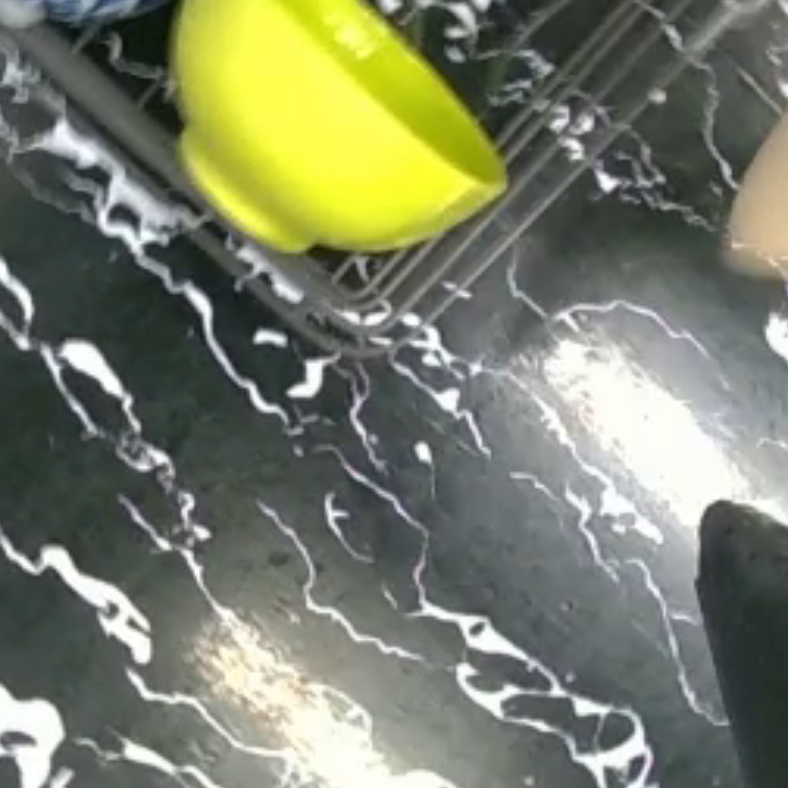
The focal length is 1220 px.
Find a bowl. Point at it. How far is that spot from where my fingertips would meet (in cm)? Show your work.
Where the fingertips would meet: pixel (345, 520), depth ≈ 14.9 cm
Bowl: pixel (326, 132), depth ≈ 31.9 cm
Forward = object depth − fingertip depth = 31.9 − 14.9 = 17.0 cm
Right of the fingertips ≈ -0.7 cm
Down from the fingertips ≈ -7.9 cm
Straight-line distance = √(forward² + right² + down²) = √(17.0² + (-0.7)² + (-7.9)²) = 18.8 cm
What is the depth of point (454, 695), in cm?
43.7
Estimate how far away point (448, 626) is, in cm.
43.8
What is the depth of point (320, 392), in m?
0.44
